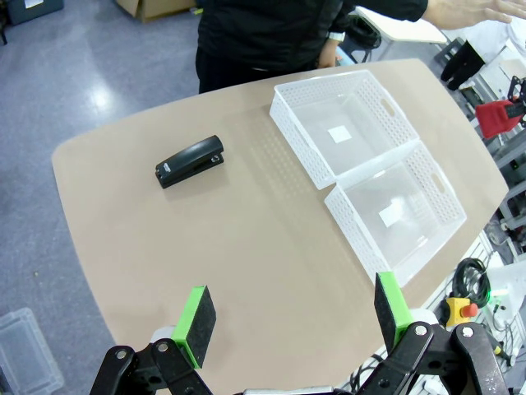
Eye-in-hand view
The scene depth at the red fabric located at (491,115) is 46.9cm.
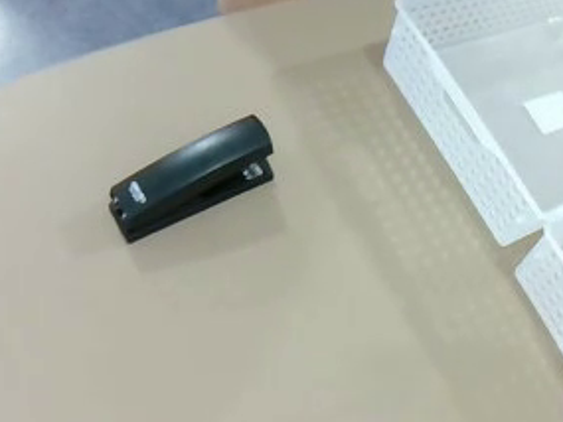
The scene depth at the black stapler located at (224,164) is 46.8cm.
